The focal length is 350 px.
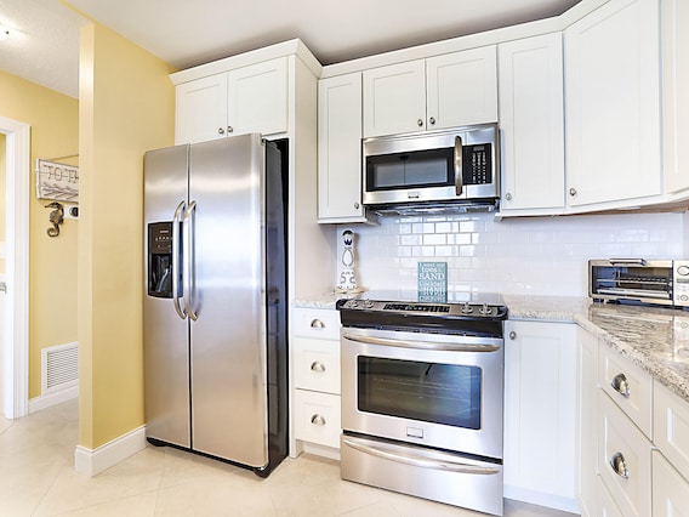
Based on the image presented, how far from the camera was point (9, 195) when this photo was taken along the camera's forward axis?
104 inches

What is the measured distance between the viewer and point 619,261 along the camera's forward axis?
175 cm

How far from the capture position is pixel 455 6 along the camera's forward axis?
6.11ft

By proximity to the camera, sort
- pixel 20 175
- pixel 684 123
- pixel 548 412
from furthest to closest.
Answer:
pixel 20 175
pixel 548 412
pixel 684 123

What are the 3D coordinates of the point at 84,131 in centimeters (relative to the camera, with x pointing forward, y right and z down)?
(195, -142, -69)

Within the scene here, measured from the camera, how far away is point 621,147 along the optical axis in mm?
1624

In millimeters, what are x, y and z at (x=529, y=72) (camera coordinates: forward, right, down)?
(1880, 991, -996)

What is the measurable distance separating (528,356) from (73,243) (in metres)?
3.45

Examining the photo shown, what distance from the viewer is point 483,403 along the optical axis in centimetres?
161

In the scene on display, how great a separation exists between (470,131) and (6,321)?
3457 mm

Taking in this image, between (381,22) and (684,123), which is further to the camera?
(381,22)

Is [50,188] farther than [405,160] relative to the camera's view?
Yes

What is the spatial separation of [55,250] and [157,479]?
205cm

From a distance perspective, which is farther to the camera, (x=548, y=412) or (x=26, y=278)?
(x=26, y=278)

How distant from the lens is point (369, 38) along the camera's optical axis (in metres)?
2.14

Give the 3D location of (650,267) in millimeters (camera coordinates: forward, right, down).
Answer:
(1664, 1459, 44)

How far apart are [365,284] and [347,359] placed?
30.7 inches

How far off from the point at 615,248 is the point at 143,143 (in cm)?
289

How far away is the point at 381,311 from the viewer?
177 centimetres

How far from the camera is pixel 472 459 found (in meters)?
1.64

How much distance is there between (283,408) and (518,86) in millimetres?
2211

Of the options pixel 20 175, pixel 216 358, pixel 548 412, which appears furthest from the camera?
pixel 20 175

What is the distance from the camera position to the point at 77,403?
2914 millimetres
